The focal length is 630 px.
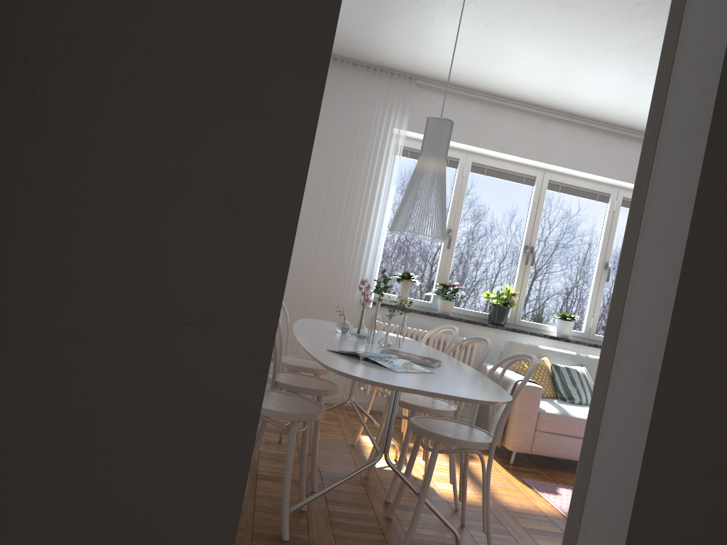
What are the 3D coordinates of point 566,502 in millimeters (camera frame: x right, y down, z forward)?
(1250, 1344, 3868)

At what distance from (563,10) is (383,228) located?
2250 mm

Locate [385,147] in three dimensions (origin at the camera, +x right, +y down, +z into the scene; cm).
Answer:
(19, -116, 538)

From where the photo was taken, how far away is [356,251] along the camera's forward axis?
17.7 feet

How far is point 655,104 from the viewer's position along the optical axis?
85 cm

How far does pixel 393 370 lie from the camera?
99.8 inches

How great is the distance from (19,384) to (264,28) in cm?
45

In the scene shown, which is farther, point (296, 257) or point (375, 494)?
point (296, 257)

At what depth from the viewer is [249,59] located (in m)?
0.67

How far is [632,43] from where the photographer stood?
3989 millimetres

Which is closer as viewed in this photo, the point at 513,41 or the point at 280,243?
the point at 280,243

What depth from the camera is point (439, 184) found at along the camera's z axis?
9.99 feet

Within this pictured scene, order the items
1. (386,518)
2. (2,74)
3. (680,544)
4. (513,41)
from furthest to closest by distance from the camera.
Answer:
(513,41)
(386,518)
(680,544)
(2,74)

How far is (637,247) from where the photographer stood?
33.2 inches

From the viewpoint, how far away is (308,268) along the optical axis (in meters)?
5.33

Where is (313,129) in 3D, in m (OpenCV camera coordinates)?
(-0.05, -0.17, 0.68)

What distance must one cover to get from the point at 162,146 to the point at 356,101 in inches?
192

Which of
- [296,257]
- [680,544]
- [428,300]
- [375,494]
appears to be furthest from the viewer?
[428,300]

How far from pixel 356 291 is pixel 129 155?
4752 mm

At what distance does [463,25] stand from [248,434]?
13.4ft

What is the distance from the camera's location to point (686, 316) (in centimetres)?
75

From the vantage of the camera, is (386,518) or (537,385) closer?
(386,518)

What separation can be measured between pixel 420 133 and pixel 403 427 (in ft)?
8.46
